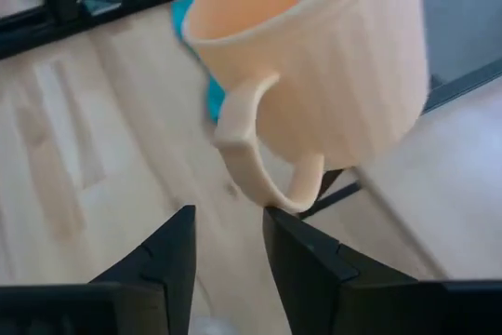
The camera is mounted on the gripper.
distance left right from fingers to the teal cloth at [213, 101]? Reply in plain English. -> Should be 0.5 cm left.
To have my jaws aim straight at the handle at [235, 138], which way in my camera view: up or down? Reply in plain English. -> Up, in the image.
With respect to the gripper, is the mug at [316, 61] located on the left or on the right? Reply in plain English. -> The answer is right.
Would the teal cloth at [213, 101] remain out ahead of the end effector after it moves 20 cm forward? -> yes
How far does the camera sit from the handle at [235, 138]? Reply in plain English. -> It's 9.0 cm away.
